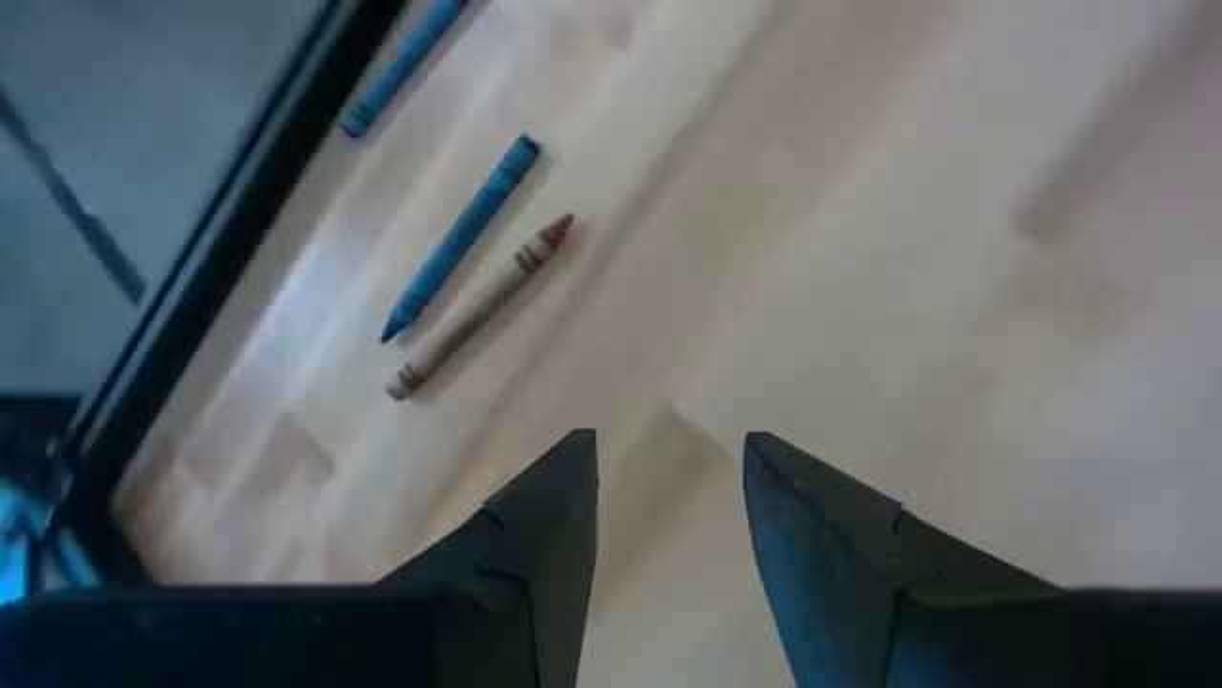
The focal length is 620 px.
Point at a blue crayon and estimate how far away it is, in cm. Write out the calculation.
Location: (520, 159)
Endpoints: (383, 341), (531, 142)
Apparent size = √((531 − 383)² + (341 − 142)²) = 248 px
Real size ≈ 9.1 cm
Depth = focal length × real size ÷ apparent size = 620 × 9.1 ÷ 248 = 22.8 cm
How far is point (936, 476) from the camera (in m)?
0.162
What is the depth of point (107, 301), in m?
1.621
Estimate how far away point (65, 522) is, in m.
0.260
